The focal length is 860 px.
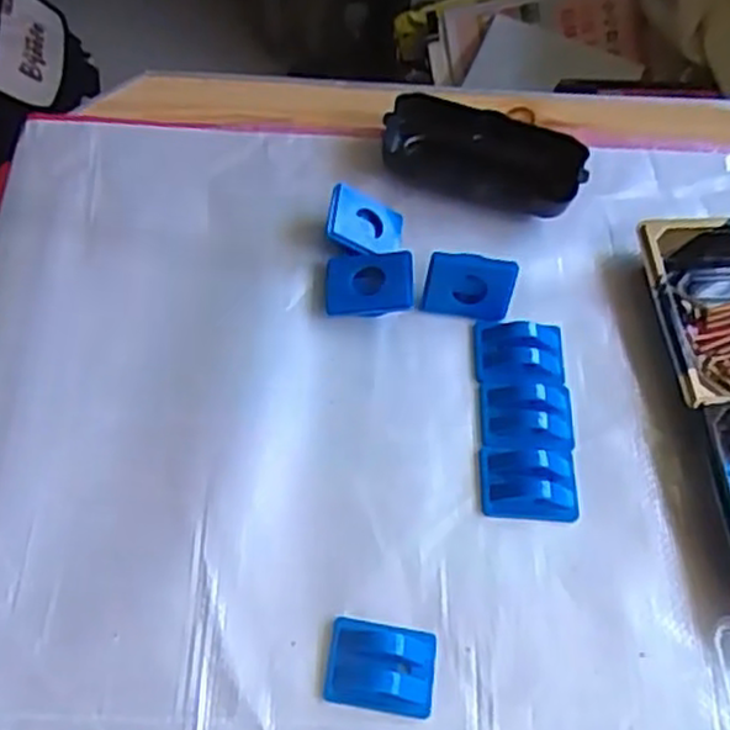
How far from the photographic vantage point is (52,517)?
0.37 metres

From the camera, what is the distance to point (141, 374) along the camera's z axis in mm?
412

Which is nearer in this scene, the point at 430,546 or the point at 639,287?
the point at 430,546

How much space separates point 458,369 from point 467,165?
0.432 ft

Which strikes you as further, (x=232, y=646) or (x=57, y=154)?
(x=57, y=154)

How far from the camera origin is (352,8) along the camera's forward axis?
4.598 feet

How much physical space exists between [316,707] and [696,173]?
0.37 meters

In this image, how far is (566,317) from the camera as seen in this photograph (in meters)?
0.46

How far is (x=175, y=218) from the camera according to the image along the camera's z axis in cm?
46.1

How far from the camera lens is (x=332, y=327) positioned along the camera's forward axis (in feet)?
1.46

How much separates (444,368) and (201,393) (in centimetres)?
12.3

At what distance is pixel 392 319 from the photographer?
1.475 ft

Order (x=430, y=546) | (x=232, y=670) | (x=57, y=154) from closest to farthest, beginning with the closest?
(x=232, y=670) < (x=430, y=546) < (x=57, y=154)

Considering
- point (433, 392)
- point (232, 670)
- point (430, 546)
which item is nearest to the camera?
point (232, 670)

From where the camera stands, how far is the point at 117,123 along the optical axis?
491 mm

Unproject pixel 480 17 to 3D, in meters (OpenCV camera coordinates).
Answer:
(0.161, -0.487, 1.212)

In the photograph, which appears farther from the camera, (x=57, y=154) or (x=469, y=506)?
(x=57, y=154)

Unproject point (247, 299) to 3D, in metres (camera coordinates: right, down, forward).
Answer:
(-0.061, -0.034, 0.441)

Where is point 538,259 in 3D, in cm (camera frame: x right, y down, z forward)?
(9.4, -5.8, 47.5)

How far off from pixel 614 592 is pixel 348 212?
22.6 centimetres

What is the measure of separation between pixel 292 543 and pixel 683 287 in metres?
0.26

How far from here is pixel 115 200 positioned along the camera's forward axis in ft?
1.52

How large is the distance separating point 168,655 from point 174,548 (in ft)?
0.15
